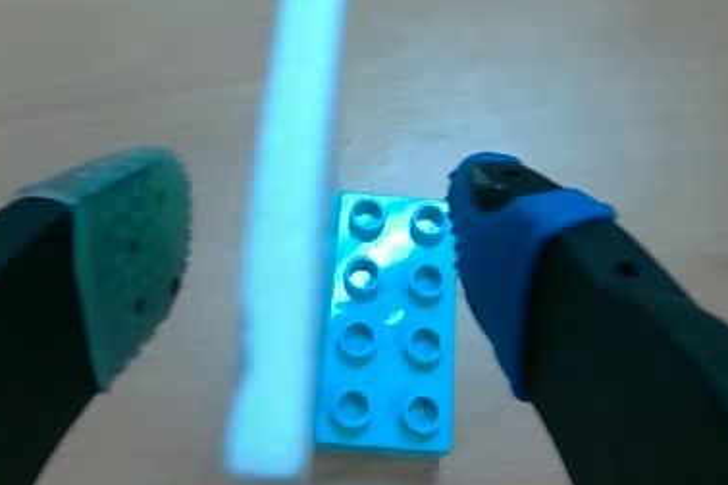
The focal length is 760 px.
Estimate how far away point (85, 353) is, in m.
0.08
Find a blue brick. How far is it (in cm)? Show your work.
Pixel: (388, 330)
Edges: (383, 453), (394, 197)
Span in pixels = sqrt((394 - 383)**2 + (453 - 197)**2) = 256 px
Actual span ~ 6.3 cm
Depth = focal length * actual span / span in pixels = 760 * 6.3 / 256 = 18.7 cm
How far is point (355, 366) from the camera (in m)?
0.18
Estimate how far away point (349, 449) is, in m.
0.17
